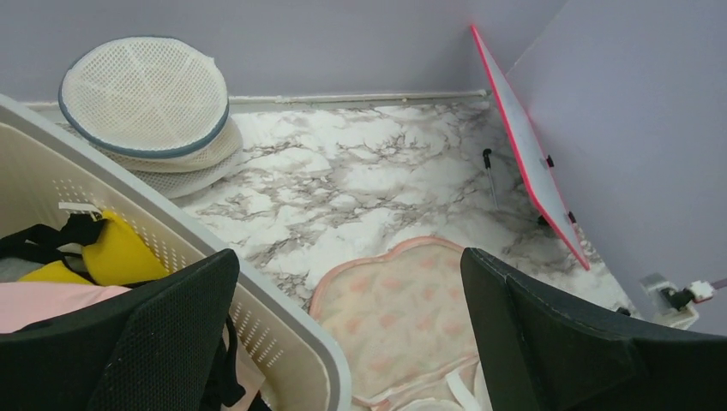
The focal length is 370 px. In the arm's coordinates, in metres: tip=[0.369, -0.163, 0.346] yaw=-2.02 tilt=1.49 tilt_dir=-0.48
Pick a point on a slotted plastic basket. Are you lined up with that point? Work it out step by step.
Slotted plastic basket: pixel (57, 171)
Where the gripper would land, going straight down: (258, 371)
Gap right in the image: about -0.192 m
Gap up in the image: about 0.128 m
Image right, in the arm's axes = (cos(yaw), sin(yaw)) = (cos(-2.02), sin(-2.02)) = (-0.434, -0.901)
Image up, in the arm's axes = (-sin(yaw), cos(yaw)) = (0.901, -0.434)
Move = gap right * image right + gap up * image up = -0.192 * (-0.434, -0.901) + 0.128 * (0.901, -0.434) = (0.199, 0.117) m
Target = tip + move = (0.369, -0.163) + (0.199, 0.117) = (0.568, -0.046) m
Length of the move = sqrt(0.199^2 + 0.117^2) = 0.231 m
Lined up (within 0.02 m)? 0.231 >= 0.02, so no
